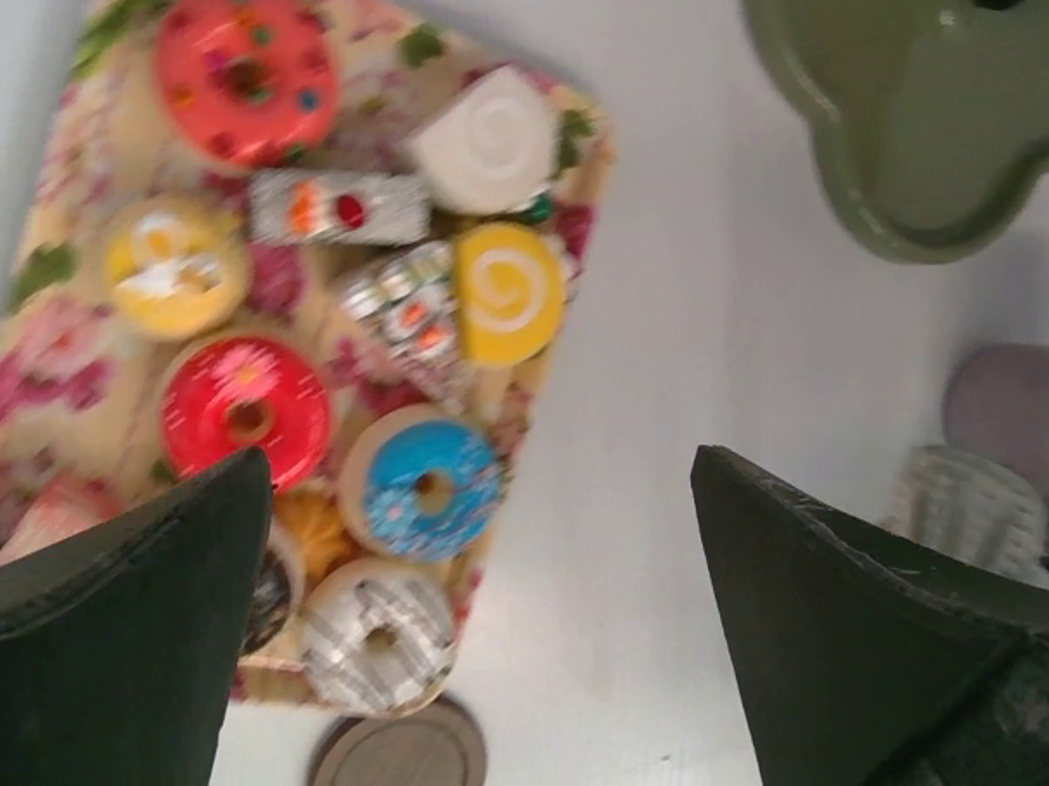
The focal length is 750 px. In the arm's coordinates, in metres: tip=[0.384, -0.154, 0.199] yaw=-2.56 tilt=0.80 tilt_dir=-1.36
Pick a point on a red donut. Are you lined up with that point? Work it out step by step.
Red donut: at (244, 63)
Going straight down, the gripper lands at: (336, 358)
Error right in the picture ≈ -0.032 m
Error up in the picture ≈ 0.111 m
Picture right, in the arm's axes = (cos(yaw), sin(yaw)) = (cos(-2.56), sin(-2.56)) = (-0.836, -0.549)
Picture up, in the arm's axes = (-sin(yaw), cos(yaw)) = (0.549, -0.836)
Move = error right × picture right + error up × picture up = -0.032 × (-0.836, -0.549) + 0.111 × (0.549, -0.836) = (0.088, -0.075) m
New position = tip + move = (0.384, -0.154) + (0.088, -0.075) = (0.472, -0.229) m
Length of the move = √(0.088² + (-0.075)²) = 0.116 m
Lined up (within 0.02 m)? 0.116 ≥ 0.02, so no
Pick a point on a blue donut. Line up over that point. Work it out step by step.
Blue donut: at (438, 447)
Going straight down, the gripper lands at: (336, 358)
Error right in the picture ≈ 0.036 m
Error up in the picture ≈ -0.036 m
Picture right, in the arm's axes = (cos(yaw), sin(yaw)) = (cos(-2.56), sin(-2.56)) = (-0.836, -0.549)
Picture up, in the arm's axes = (-sin(yaw), cos(yaw)) = (0.549, -0.836)
Move = error right × picture right + error up × picture up = 0.036 × (-0.836, -0.549) + (-0.036) × (0.549, -0.836) = (-0.050, 0.010) m
New position = tip + move = (0.384, -0.154) + (-0.050, 0.010) = (0.334, -0.144) m
Length of the move = √((-0.050)² + 0.010²) = 0.051 m
Lined up to begin with (within 0.02 m)? 0.051 ≥ 0.02, so no
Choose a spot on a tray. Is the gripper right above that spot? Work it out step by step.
Tray: at (66, 409)
Going straight down, the gripper lands at: (336, 358)
Error right in the picture ≈ -0.104 m
Error up in the picture ≈ -0.015 m
Picture right, in the arm's axes = (cos(yaw), sin(yaw)) = (cos(-2.56), sin(-2.56)) = (-0.836, -0.549)
Picture up, in the arm's axes = (-sin(yaw), cos(yaw)) = (0.549, -0.836)
Move = error right × picture right + error up × picture up = -0.104 × (-0.836, -0.549) + (-0.015) × (0.549, -0.836) = (0.079, 0.070) m
New position = tip + move = (0.384, -0.154) + (0.079, 0.070) = (0.463, -0.084) m
Length of the move = √(0.079² + 0.070²) = 0.106 m
Lined up (within 0.02 m)? 0.106 ≥ 0.02, so no
